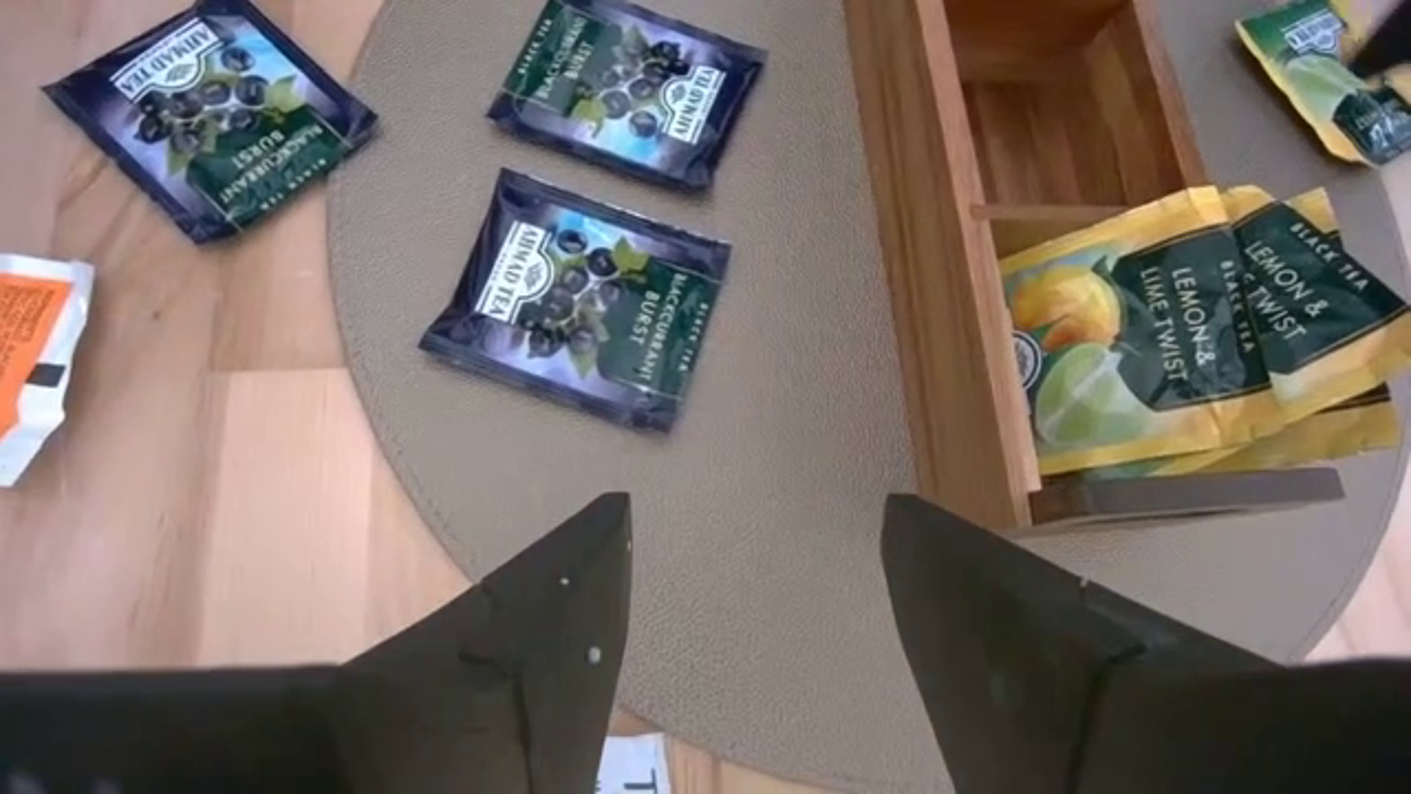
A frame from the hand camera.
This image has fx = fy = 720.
how wide is the dark Blackcurrant Burst tea packet at (576, 320), more than 0.04 m? True or false?
true

The yellow-green tea packet at (1143, 373) and the dark Blackcurrant Burst tea packet at (576, 320): which of them is farther from the lens?
dark Blackcurrant Burst tea packet

